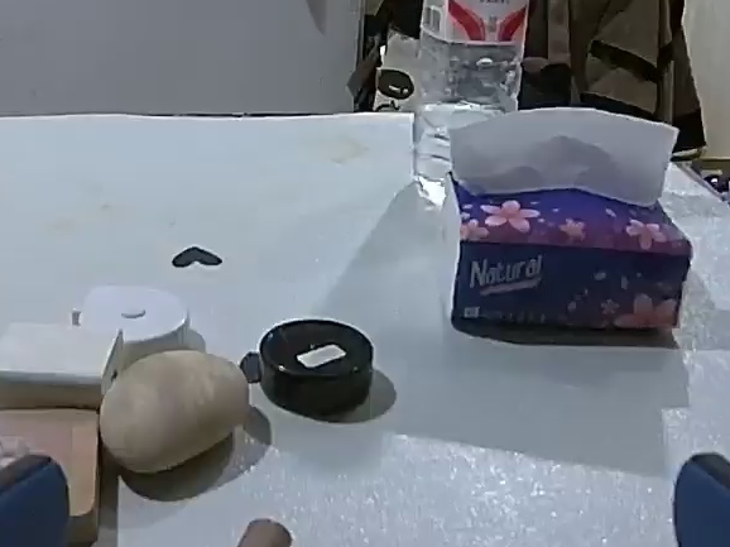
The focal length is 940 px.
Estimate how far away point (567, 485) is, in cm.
35.4
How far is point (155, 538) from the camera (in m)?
0.31
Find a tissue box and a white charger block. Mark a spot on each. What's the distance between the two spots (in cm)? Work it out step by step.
Tissue box: at (537, 257), depth ≈ 44.5 cm
White charger block: at (46, 365), depth ≈ 35.5 cm
Gap in the image plane ≈ 21.2 cm
Depth gap = 44.5 - 35.5 = 9.0 cm
Distance = √(gap in the image plane² + depth gap²) = √(21.2² + 9.0²) = 23.0 cm
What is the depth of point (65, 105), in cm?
127.0
